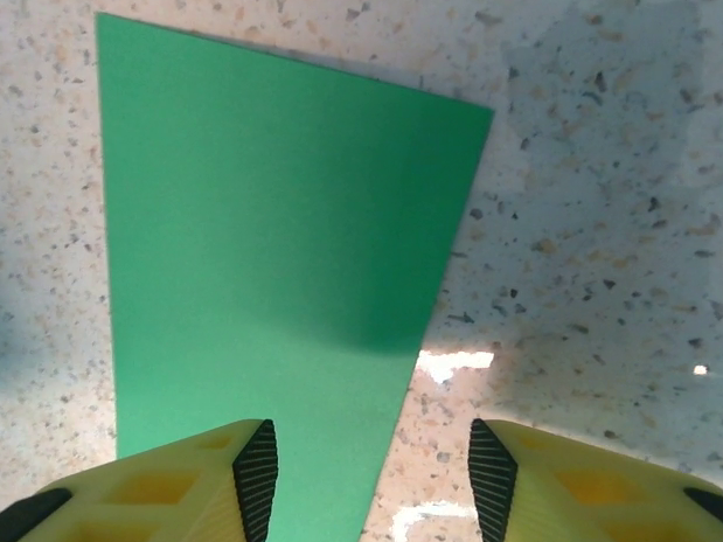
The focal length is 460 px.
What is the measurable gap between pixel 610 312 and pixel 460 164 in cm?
3.9

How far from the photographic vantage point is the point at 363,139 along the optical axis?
92 millimetres

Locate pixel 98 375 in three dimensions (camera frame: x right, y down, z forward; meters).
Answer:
(-0.091, 0.036, 0.159)

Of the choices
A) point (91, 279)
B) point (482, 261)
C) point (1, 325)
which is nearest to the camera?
point (482, 261)

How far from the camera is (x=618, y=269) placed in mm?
81

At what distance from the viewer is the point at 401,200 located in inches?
3.67

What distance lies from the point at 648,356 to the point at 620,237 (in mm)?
24

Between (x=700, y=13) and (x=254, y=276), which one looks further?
(x=254, y=276)

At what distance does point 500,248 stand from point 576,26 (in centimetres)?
3.9

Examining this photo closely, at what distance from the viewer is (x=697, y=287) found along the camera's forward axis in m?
0.077

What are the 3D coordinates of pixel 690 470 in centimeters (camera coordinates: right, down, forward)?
(6.5, 3.9, 8.8)

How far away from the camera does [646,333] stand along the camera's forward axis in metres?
0.083

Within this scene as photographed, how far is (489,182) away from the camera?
85mm

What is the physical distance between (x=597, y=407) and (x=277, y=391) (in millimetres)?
79

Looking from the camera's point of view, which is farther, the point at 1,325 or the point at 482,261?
the point at 1,325

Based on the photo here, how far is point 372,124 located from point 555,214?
0.039 meters

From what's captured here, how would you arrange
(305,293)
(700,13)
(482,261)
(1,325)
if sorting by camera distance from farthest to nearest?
(1,325), (305,293), (482,261), (700,13)

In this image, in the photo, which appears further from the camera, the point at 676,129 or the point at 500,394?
the point at 500,394

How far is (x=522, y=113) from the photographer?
7.9cm

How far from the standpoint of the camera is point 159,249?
0.126 meters

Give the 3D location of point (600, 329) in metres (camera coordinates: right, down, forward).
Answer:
(0.046, 0.011, 0.086)

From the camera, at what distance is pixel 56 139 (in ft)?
0.417
